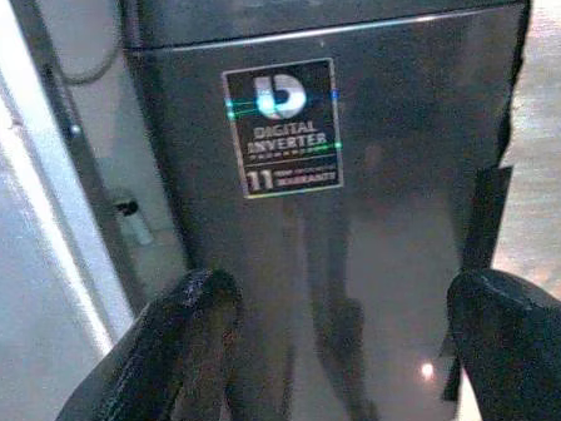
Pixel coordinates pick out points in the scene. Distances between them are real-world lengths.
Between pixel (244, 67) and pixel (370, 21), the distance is 5.9cm.
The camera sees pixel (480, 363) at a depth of 8.7cm.
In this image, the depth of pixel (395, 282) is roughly 29.0cm.
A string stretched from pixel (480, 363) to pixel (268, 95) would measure 17.4cm.
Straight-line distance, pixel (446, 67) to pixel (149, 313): 20.0cm.
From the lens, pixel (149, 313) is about 7.8cm away.
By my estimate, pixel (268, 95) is 23.6cm from the camera.
